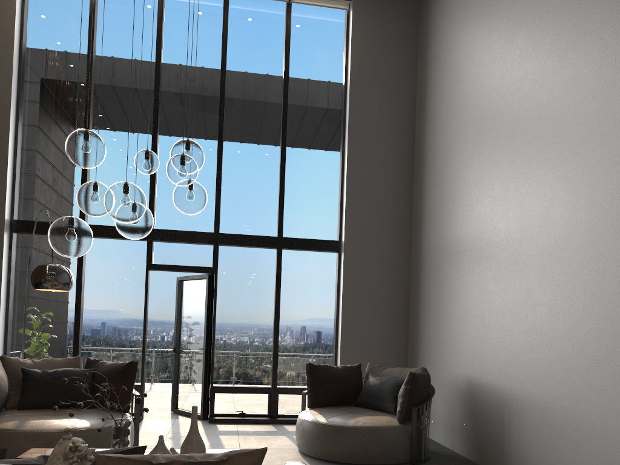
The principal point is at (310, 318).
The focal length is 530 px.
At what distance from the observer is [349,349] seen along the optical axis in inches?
283

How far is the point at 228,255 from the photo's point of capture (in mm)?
7224

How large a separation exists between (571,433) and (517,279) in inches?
56.1

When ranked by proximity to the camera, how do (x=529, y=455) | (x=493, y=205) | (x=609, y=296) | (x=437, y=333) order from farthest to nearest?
(x=437, y=333) → (x=493, y=205) → (x=529, y=455) → (x=609, y=296)

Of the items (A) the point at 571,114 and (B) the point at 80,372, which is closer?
(A) the point at 571,114

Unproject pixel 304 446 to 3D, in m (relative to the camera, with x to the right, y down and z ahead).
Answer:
(-0.05, 1.26, 5.24)

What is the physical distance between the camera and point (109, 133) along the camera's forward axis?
7.01m

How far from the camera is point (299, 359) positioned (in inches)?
289

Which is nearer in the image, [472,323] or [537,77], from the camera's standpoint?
[537,77]

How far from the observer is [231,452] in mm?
1809

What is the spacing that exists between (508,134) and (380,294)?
2.89 m

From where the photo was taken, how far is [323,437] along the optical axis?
505 cm

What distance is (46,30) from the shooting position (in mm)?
6907

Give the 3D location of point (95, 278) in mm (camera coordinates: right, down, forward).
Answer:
(-2806, -532, 6948)

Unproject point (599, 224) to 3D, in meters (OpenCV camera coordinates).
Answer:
(1.99, -0.64, 3.64)

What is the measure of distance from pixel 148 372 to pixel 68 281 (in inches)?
295

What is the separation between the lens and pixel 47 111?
271 inches

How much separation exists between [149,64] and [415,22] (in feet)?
12.2

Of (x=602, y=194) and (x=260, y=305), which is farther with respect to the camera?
(x=260, y=305)

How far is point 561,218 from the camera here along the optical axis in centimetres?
406

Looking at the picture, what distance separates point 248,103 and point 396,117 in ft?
6.74

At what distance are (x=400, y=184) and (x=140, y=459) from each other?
6.35 metres

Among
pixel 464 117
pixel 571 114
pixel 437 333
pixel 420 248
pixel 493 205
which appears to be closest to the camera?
pixel 571 114
